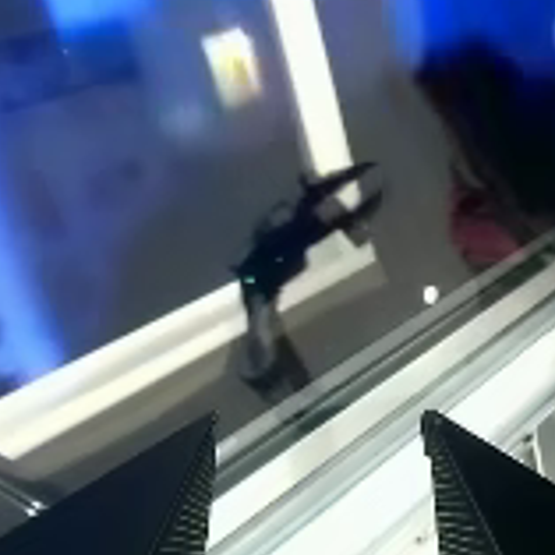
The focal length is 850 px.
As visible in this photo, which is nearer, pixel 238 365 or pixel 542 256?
pixel 238 365

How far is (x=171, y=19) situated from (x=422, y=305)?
0.886ft

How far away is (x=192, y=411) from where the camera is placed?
48.1cm

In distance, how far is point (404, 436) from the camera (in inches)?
23.61

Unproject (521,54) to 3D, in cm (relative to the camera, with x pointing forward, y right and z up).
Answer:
(66.4, 19.1, 17.4)

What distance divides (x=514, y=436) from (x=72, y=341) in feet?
1.322

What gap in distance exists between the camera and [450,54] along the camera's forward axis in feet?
1.996

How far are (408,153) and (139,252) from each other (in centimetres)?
22.3

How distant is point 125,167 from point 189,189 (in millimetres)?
41

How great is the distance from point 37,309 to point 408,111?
296 mm

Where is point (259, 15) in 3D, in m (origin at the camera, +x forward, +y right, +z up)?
(0.495, -0.010, 0.151)

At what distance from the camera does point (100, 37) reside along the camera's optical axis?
430 mm

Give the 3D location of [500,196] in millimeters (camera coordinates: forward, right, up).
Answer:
(659, 173, 63)

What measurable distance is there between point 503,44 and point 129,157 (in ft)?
1.123

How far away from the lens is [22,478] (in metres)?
0.418

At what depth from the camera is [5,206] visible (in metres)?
0.402

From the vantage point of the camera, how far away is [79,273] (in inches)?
16.92

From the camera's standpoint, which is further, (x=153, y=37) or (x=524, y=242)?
(x=524, y=242)

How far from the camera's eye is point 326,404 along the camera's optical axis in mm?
550

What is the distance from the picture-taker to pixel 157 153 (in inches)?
17.92
